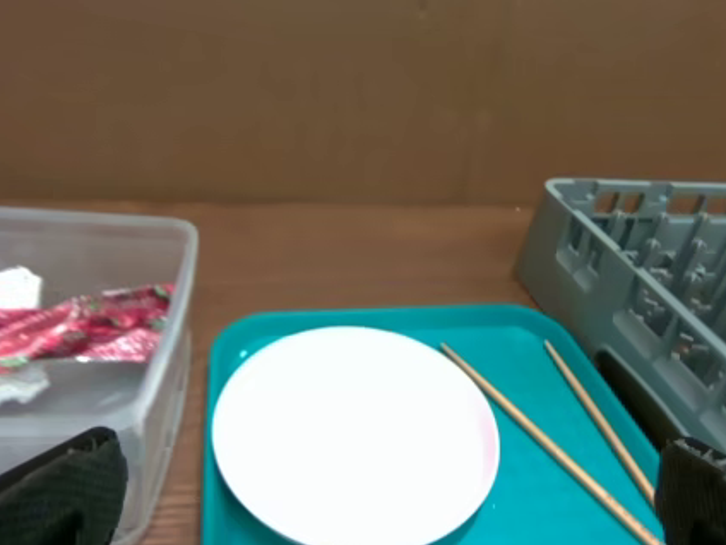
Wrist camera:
Pixel column 430, row 53 has a depth from the camera of 597 mm.
Pixel column 533, row 516 has a depth from the camera of 346 mm.
Pixel column 555, row 280 has a depth from the camera of 523 mm.
Pixel column 288, row 4 has a depth from the camera of 546 mm.
